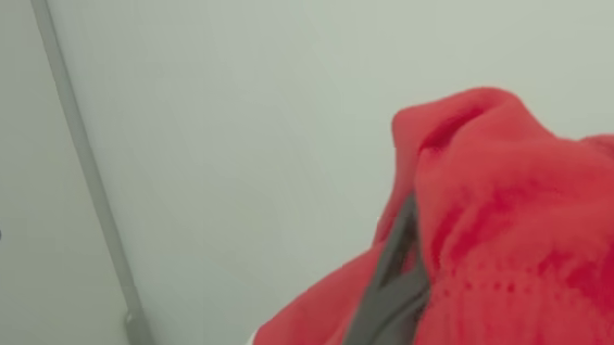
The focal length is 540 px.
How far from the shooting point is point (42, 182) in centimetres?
101.8

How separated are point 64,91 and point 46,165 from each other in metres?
0.133

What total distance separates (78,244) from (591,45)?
3.019ft

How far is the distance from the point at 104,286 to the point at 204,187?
30.2 centimetres

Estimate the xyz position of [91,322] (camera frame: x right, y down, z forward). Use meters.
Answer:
(-0.382, 0.274, 1.054)

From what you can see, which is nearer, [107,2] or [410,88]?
[410,88]

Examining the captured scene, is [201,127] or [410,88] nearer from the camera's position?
[410,88]

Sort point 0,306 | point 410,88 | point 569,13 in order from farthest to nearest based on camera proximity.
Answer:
point 0,306
point 410,88
point 569,13

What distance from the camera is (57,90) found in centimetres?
105.0

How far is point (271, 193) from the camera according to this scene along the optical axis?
3.015ft

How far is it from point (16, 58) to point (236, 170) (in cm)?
41.5

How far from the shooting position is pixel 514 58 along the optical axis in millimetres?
700

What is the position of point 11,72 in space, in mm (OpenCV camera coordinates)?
(-480, -165, 996)

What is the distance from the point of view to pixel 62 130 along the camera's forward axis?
1.061 meters

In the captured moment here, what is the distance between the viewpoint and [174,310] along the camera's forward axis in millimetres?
1071

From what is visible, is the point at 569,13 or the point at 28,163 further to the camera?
the point at 28,163

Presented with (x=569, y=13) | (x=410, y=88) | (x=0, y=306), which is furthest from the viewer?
(x=0, y=306)

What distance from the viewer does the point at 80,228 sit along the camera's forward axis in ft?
3.504

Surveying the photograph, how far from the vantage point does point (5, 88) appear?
3.218 feet

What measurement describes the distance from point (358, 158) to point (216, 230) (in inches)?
11.80

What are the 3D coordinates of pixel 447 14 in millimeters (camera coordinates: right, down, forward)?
(191, -216, 724)

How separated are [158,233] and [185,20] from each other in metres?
0.383

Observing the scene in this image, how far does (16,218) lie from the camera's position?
0.968 metres
